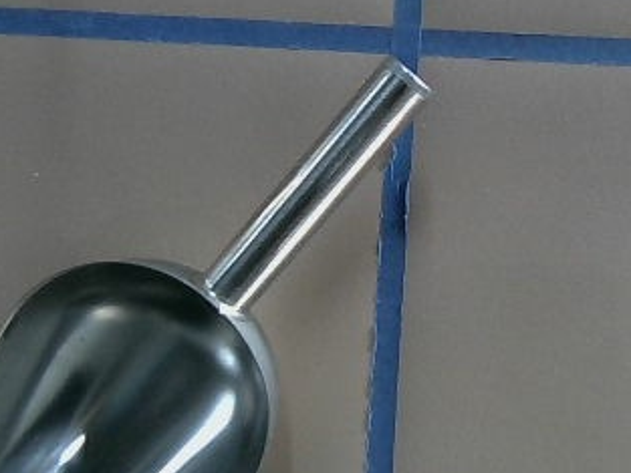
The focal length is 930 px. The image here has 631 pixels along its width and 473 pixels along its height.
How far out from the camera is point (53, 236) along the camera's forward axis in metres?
0.36

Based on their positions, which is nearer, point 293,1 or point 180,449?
point 180,449

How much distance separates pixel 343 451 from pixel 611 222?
0.13 m

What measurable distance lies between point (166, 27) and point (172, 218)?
2.79 inches

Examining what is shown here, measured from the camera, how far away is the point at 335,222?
34.5 centimetres

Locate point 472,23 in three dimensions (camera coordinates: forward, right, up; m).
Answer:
(0.341, 0.058, 0.079)

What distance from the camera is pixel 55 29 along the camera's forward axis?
0.36 metres

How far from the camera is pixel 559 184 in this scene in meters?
0.34

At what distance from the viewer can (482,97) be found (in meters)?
0.34

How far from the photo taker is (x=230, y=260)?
0.30 m

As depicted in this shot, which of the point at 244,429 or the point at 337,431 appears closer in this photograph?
the point at 244,429

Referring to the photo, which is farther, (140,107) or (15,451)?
(140,107)

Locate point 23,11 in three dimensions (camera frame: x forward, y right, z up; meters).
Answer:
(0.362, -0.108, 0.084)

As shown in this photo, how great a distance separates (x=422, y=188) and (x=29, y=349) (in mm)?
146

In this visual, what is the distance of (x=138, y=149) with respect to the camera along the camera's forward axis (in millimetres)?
355

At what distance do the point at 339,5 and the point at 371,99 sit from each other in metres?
0.07

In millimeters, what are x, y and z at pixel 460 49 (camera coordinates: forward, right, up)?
(341, 53, 69)

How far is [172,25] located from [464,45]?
0.11 metres

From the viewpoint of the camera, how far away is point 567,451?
333mm

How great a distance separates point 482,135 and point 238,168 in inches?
3.58

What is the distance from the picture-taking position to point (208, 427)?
31.8cm
